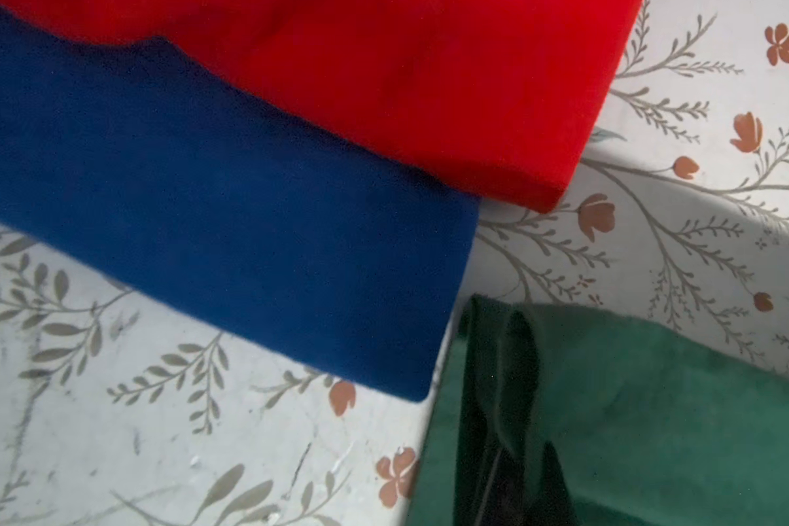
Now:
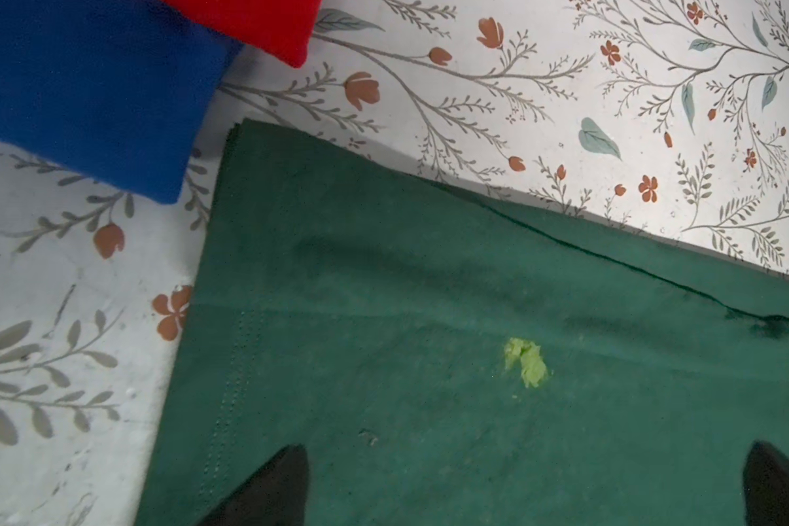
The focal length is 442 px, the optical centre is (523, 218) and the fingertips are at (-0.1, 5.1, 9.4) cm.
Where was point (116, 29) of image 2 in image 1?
[385, 209]
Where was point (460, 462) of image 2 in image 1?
out of view
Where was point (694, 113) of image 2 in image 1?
out of view
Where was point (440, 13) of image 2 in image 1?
[690, 112]
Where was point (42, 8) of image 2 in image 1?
[322, 201]
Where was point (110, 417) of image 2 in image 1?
out of view
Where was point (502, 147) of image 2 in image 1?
[748, 281]
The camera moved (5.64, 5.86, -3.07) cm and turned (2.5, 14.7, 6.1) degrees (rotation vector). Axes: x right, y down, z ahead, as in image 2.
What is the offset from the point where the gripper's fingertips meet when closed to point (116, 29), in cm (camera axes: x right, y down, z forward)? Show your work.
Match in image 1: (385, 209)
Lens distortion: small
Corrected for the turn = (385, 209) rotated by (-2.5, -14.7, -6.1) degrees = (247, 252)
Disparity in y = 252 - 29 = 223 px
Pixels from centre = 252 - 218 = 34 px
Depth = (focal length * move down - pixels from centre * move ahead) / disparity = (442 * 5.86 - 34 * (-3.07)) / 223 = (2590.12 - (-104.38)) / 223 = 2694.5 / 223 = 12.1 cm
Right of the camera ~ -11.2 cm
Down from the camera ~ -4.9 cm
From the fingertips = (right, down, depth) - fingertips = (-11.2, -4.9, 12.1) - (-0.1, 5.1, 9.4) = (-11.1, -10.0, 2.7) cm
Between the fingers? no
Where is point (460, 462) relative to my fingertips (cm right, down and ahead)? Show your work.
Match in image 1: out of view, so can't triangulate
Depth by eye ~ 19.5 cm
Right of the camera ~ -2.8 cm
Down from the camera ~ 10.1 cm
From the fingertips = (right, down, depth) - fingertips = (-2.8, 10.1, 19.5) - (-0.1, 5.1, 9.4) = (-2.7, 5.0, 10.1) cm
Between the fingers? no
